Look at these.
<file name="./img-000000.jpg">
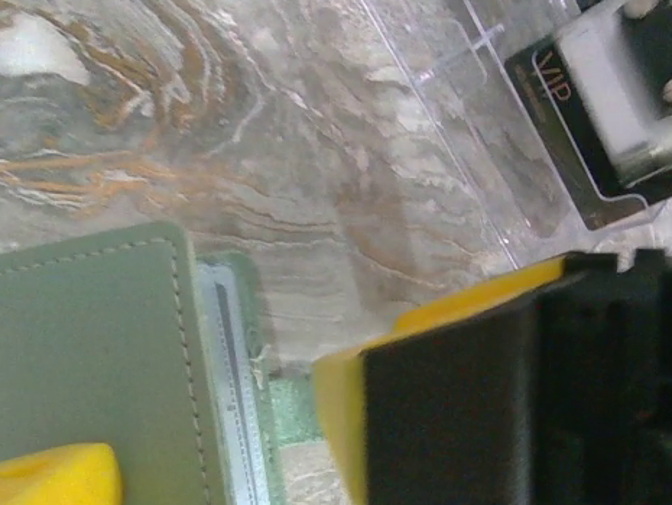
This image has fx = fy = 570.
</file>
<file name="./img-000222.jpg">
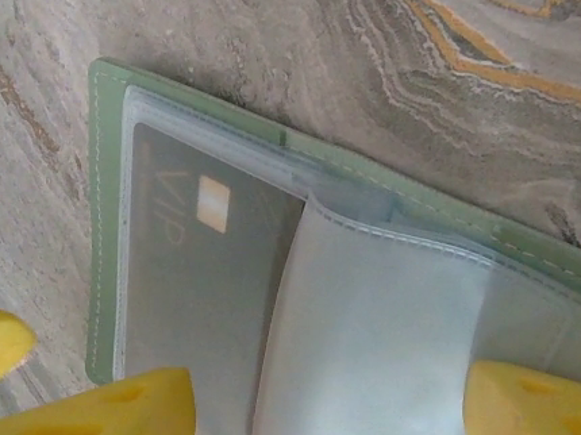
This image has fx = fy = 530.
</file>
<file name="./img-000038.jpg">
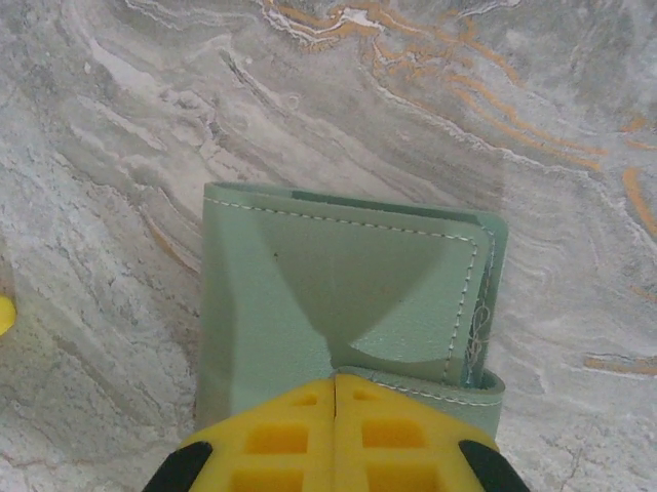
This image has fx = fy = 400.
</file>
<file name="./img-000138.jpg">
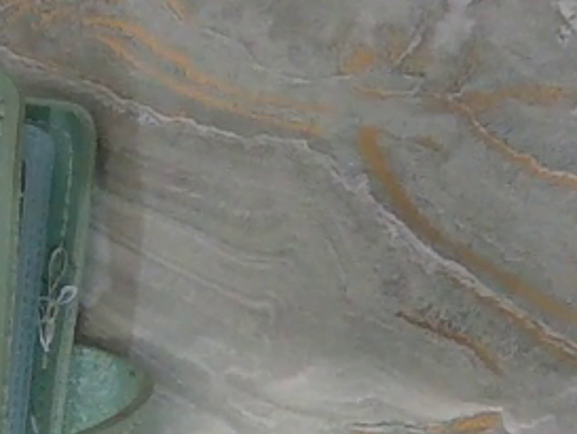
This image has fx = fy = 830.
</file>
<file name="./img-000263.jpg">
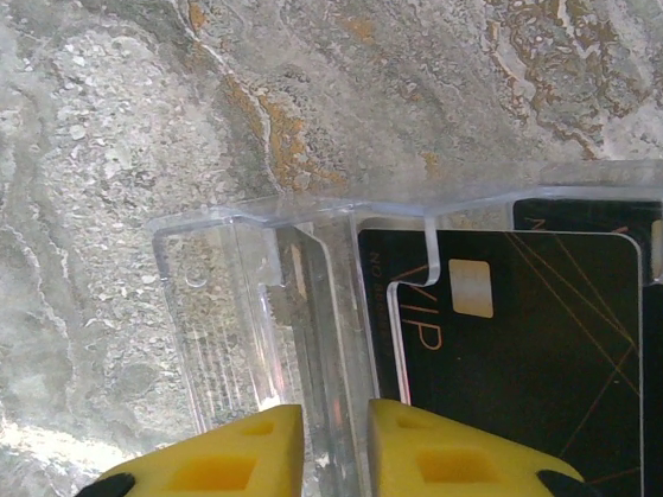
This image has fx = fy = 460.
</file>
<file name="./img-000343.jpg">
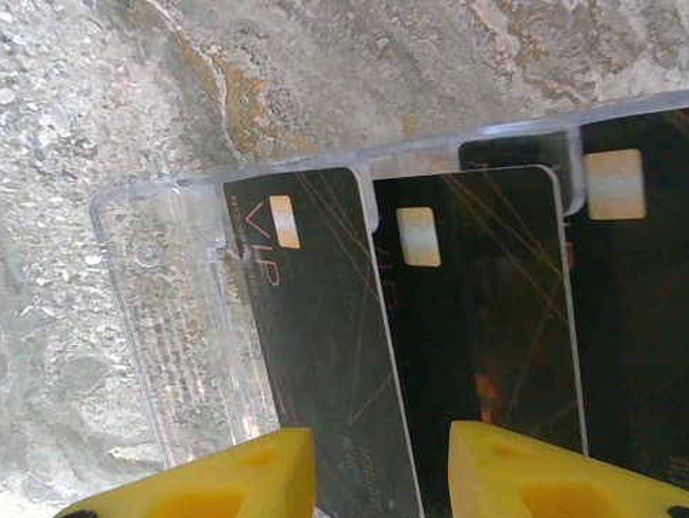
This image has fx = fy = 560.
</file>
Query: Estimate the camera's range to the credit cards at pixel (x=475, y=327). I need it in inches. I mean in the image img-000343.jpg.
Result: approximately 4 in
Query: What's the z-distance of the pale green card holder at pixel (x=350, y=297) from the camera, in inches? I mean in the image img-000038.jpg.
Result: approximately 4 in
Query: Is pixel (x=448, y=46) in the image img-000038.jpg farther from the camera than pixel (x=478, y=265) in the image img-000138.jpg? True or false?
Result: false
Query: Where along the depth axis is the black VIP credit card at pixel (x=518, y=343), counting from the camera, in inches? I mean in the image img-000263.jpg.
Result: approximately 3 in
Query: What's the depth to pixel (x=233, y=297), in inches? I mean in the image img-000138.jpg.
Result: approximately 5 in
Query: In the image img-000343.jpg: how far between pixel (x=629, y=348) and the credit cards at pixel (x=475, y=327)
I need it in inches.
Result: approximately 1 in
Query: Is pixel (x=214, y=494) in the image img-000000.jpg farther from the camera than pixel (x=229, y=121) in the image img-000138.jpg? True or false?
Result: false
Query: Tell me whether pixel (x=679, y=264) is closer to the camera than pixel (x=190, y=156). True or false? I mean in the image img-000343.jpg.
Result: true
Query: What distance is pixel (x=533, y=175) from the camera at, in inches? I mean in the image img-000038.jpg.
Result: approximately 4 in
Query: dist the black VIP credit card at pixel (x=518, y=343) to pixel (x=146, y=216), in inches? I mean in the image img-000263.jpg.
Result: approximately 4 in
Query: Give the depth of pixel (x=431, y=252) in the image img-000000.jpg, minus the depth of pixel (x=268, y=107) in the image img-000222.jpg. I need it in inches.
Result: 4 in
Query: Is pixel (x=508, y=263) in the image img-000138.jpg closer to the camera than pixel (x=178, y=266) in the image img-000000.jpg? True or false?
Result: false
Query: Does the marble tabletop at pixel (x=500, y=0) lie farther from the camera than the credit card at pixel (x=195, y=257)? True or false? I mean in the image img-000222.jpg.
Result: false
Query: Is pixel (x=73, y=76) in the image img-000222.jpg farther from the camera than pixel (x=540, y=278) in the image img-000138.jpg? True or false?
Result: true
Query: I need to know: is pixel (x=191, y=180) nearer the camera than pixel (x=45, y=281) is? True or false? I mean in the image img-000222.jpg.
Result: true
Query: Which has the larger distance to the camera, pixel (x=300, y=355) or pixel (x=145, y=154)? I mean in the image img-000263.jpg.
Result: pixel (x=300, y=355)
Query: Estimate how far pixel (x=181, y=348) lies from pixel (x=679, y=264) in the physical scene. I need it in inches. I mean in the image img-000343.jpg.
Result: approximately 5 in
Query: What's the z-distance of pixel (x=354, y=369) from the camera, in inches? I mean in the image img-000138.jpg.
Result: approximately 5 in
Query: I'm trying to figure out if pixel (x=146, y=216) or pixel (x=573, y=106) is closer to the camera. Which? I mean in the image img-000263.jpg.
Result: pixel (x=146, y=216)
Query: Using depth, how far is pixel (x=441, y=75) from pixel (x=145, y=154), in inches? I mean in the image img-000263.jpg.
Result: approximately 4 in
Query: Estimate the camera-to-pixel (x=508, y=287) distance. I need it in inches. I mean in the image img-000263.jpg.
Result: approximately 3 in
